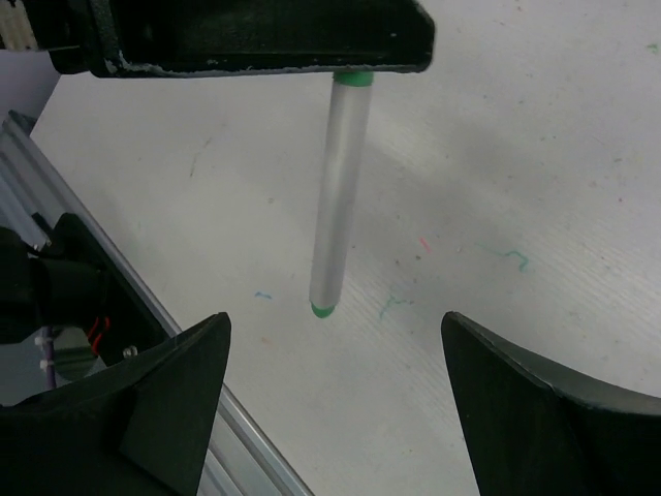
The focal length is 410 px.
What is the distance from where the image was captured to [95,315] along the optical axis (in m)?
0.386

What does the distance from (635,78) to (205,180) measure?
333 millimetres

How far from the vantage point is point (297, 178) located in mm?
333

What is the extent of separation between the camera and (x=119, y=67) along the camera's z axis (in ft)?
0.302

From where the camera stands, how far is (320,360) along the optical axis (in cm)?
31.0

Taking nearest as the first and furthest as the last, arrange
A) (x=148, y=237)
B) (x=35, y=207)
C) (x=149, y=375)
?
(x=149, y=375), (x=148, y=237), (x=35, y=207)

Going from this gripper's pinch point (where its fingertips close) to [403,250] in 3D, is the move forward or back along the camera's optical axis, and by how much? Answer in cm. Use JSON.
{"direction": "forward", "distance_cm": 14.2}

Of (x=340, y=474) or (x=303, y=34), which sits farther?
(x=340, y=474)

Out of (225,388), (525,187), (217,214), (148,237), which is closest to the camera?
(525,187)

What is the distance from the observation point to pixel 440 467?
26.7 centimetres

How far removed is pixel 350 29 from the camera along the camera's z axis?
0.103 m

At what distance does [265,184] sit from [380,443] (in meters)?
0.222

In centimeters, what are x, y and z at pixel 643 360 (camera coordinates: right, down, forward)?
(17.3, 6.0, 22.7)

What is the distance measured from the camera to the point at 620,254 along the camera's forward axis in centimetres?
23.6

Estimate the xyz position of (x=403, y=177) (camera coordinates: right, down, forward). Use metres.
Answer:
(0.047, -0.056, 0.296)

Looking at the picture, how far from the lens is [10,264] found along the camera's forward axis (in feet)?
1.016

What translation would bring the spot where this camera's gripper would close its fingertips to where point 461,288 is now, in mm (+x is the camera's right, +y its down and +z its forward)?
(83, 5, 123)

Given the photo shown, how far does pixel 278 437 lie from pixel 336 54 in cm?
29.5

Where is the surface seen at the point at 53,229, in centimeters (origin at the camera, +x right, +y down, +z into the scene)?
(-31.8, -2.7, 44.8)

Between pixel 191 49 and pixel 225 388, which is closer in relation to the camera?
pixel 191 49

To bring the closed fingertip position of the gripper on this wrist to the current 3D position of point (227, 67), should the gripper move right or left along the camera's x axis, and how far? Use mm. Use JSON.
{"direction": "left", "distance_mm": 26}

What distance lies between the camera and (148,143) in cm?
41.2

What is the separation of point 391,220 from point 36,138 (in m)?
0.477

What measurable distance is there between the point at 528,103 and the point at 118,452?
28.6 centimetres

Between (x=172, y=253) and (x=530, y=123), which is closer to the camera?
(x=530, y=123)

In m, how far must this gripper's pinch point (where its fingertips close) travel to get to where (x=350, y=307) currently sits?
0.156

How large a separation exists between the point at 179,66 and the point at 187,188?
306 mm
